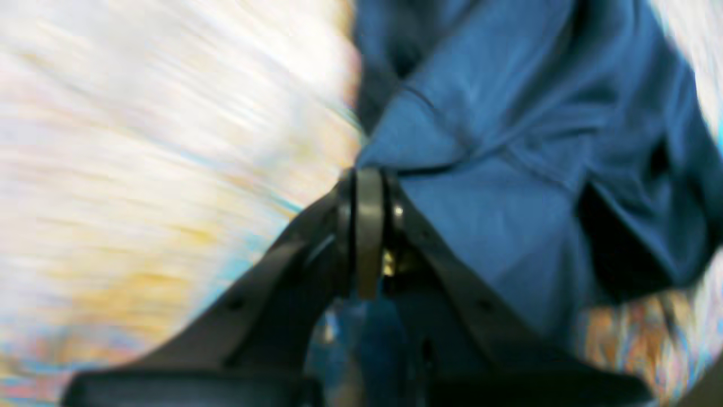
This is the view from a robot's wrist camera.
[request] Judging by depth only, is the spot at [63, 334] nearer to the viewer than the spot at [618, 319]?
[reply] Yes
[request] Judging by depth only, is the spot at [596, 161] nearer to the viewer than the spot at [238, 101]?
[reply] No
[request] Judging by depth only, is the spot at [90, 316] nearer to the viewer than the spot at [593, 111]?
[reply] Yes
